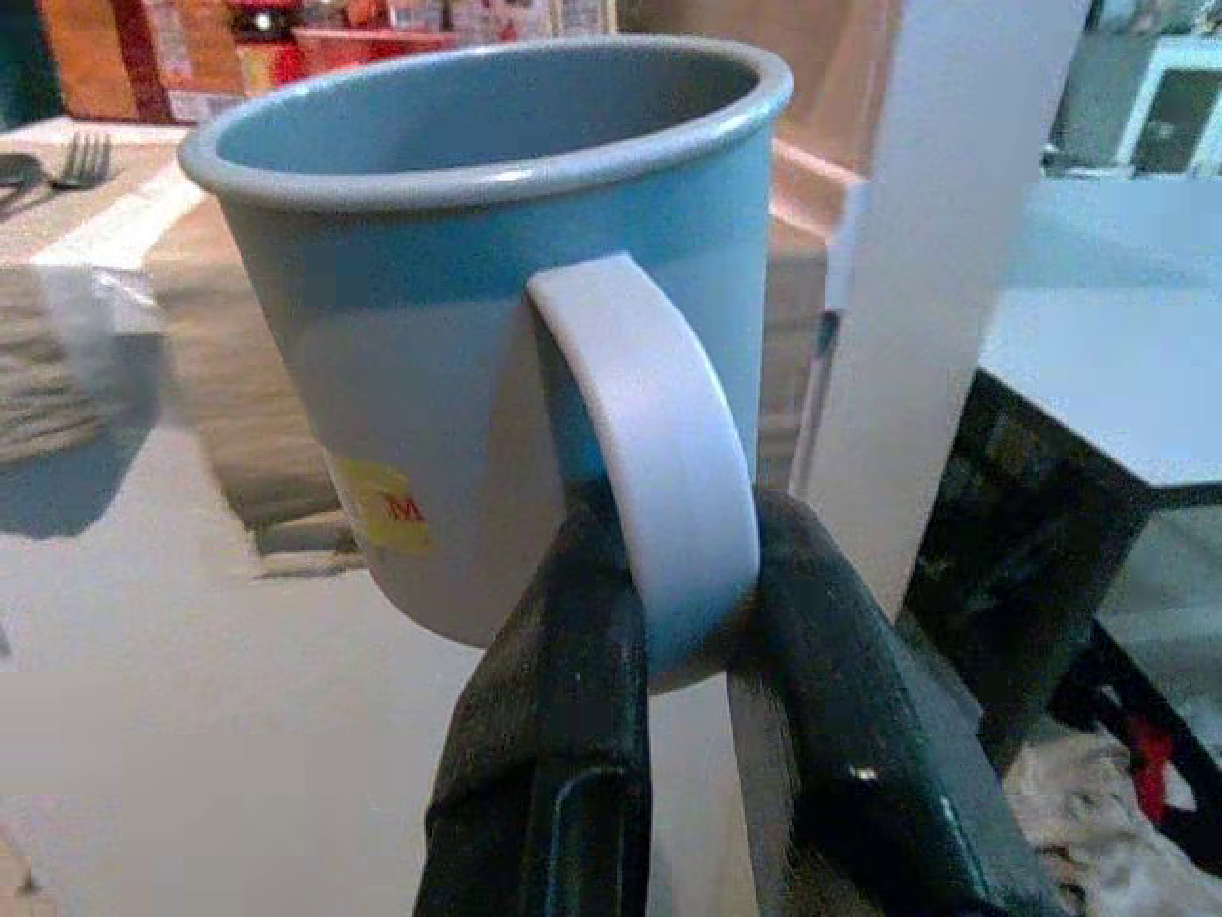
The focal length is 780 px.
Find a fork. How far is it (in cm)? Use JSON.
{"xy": [86, 163], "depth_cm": 46.8}
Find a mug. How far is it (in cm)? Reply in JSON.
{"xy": [503, 243], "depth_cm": 8.4}
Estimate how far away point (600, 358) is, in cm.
7.6
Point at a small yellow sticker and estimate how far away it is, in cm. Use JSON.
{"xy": [375, 491], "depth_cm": 11.7}
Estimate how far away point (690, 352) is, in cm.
7.7
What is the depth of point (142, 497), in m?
0.417
